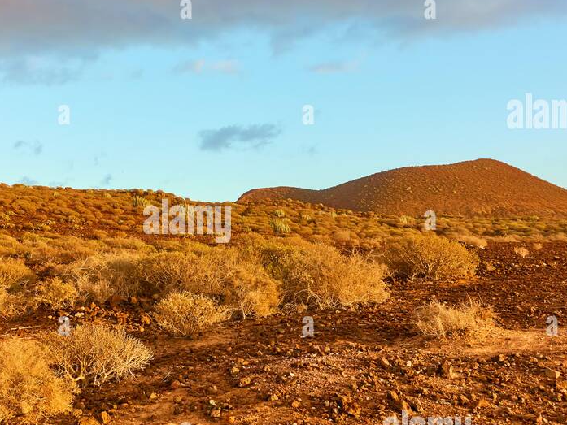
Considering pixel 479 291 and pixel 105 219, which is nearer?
pixel 479 291

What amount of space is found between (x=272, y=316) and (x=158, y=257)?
3160 millimetres

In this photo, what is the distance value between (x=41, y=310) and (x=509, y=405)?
746 cm

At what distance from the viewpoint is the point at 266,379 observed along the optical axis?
5739mm

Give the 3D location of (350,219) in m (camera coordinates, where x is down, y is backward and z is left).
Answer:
(0.51, -33.98, -3.89)

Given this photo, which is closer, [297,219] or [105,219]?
[105,219]

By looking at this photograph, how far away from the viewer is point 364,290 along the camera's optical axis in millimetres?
9725

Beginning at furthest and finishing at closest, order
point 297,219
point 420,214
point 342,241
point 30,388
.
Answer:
point 420,214 → point 297,219 → point 342,241 → point 30,388

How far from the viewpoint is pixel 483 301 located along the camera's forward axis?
31.9 feet

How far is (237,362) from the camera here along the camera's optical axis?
21.0 feet

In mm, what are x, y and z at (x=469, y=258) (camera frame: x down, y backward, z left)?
(1087, -12922, -4088)

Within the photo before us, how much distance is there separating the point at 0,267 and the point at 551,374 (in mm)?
10362

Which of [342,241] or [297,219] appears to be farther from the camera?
[297,219]

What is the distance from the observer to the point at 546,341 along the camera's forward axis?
7172mm

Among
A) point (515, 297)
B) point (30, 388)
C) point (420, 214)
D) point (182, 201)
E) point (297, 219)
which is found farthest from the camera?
point (420, 214)

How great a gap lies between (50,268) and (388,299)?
8056mm

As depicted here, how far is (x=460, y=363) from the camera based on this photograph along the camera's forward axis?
625cm

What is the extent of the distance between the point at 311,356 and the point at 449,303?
3889mm

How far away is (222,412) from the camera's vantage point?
4.94 meters

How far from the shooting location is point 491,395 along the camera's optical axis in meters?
5.41

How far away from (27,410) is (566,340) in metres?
6.40

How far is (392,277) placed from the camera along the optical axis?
12489 mm

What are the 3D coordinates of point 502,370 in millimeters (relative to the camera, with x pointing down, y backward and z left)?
(1701, -6045, -2275)
